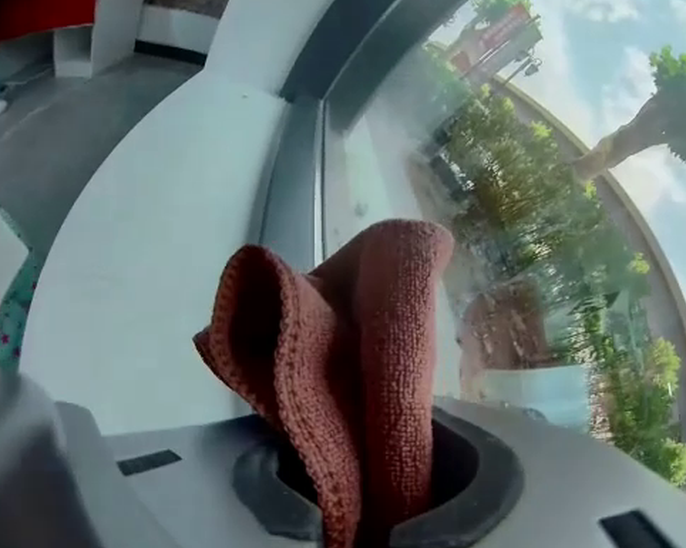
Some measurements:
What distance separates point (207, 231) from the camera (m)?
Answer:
0.322
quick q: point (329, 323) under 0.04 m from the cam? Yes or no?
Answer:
No
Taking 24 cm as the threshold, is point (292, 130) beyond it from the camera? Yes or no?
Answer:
Yes
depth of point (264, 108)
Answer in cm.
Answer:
50.2
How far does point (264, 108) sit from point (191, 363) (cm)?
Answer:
60.7
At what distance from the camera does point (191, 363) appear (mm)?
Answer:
243
